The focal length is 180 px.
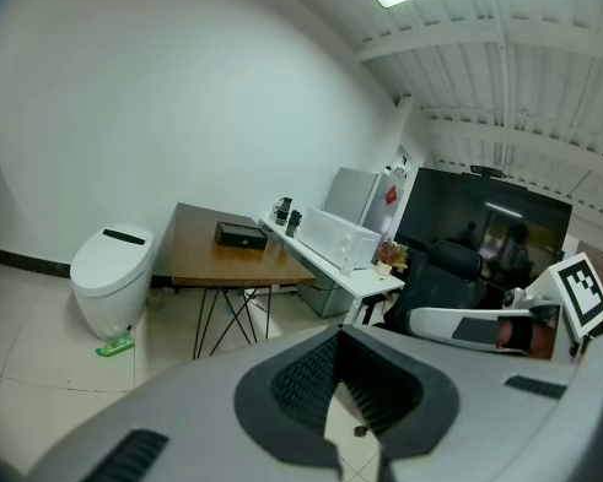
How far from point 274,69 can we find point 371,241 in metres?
1.542

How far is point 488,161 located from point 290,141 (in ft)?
11.098

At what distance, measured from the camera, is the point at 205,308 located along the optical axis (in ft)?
4.670

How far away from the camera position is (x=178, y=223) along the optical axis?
0.929m

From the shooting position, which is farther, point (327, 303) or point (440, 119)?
point (440, 119)

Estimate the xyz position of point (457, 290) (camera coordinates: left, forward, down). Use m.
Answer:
(-0.914, 0.859, 0.309)

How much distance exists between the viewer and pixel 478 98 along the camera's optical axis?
1178mm

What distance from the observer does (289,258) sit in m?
1.032

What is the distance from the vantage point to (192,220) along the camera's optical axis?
3.472 ft

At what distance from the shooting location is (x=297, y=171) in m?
1.681

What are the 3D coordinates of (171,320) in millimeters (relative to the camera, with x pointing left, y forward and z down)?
(932, 1172, 557)

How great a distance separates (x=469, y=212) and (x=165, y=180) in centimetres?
218.2

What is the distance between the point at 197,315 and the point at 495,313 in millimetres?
1631

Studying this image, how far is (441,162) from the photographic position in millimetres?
3110

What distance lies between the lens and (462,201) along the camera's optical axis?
1.036 metres

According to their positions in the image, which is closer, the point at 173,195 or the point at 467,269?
the point at 467,269

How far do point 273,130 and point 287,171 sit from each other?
1.227 ft

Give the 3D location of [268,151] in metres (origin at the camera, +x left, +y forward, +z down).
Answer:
(0.294, 1.475, -0.743)

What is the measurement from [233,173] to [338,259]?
1051mm

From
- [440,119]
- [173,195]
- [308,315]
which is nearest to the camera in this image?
[173,195]

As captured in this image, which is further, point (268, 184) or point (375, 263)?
point (268, 184)

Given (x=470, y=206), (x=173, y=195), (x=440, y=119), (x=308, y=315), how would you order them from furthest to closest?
(x=440, y=119) → (x=308, y=315) → (x=173, y=195) → (x=470, y=206)

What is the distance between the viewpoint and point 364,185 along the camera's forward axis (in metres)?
1.531
